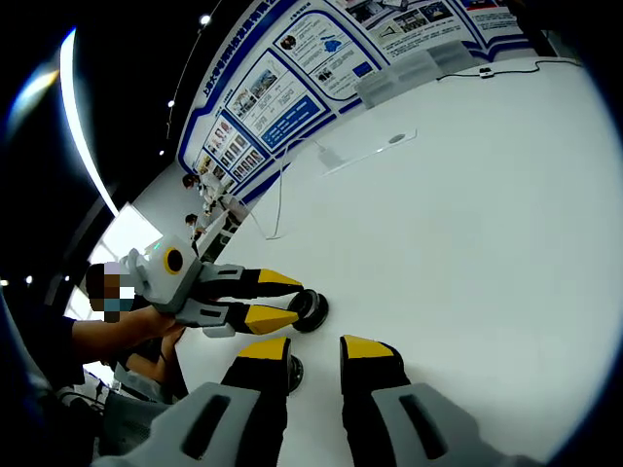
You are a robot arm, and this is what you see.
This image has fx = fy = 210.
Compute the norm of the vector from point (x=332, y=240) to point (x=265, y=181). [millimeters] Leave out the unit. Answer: 3103
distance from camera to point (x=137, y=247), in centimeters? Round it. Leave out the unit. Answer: 290
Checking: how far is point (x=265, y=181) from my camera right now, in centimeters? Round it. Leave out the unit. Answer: 312
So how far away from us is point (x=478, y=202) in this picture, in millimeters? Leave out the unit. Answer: 147
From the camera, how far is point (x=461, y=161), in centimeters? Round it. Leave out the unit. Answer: 19
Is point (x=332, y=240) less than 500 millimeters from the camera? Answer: yes
